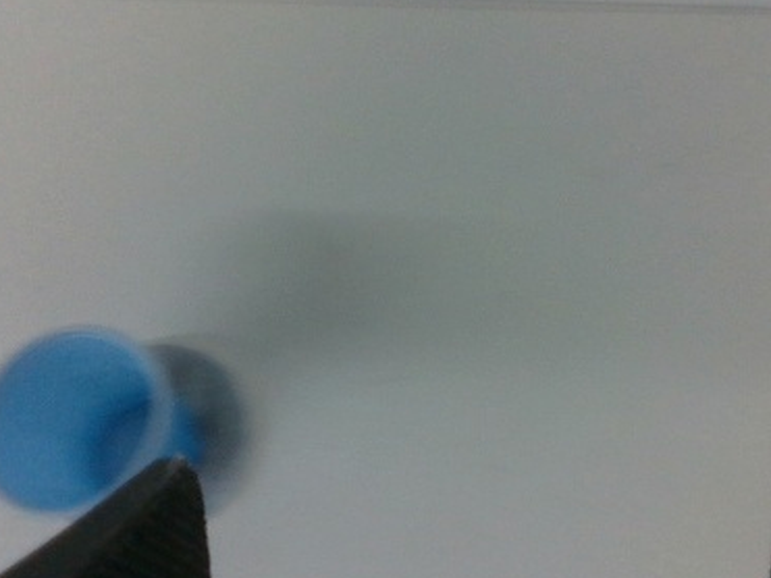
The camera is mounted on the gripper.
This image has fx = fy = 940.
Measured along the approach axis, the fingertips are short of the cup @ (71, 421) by 9.6 in.
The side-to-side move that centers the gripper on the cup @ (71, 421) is 6.2 in left.
